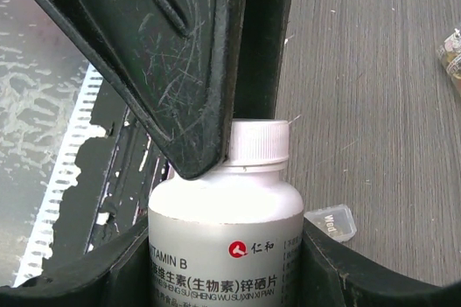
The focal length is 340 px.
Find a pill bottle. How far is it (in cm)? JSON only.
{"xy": [227, 226], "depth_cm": 9.0}
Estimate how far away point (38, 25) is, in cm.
45.1
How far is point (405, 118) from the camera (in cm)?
33.5
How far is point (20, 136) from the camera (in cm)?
39.3
